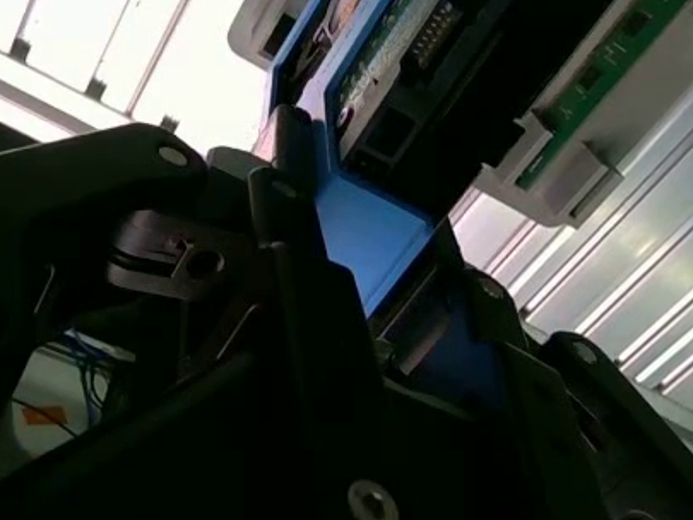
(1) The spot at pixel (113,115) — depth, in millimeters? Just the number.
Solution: 336
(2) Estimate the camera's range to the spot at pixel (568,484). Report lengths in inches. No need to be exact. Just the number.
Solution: 3
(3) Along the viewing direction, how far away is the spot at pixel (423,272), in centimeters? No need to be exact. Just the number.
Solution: 14
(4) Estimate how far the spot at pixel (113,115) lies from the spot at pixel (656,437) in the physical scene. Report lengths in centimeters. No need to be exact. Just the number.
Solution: 30
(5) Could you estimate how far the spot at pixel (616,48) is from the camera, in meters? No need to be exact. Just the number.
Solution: 0.31
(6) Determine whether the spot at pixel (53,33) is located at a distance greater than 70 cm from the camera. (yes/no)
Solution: no
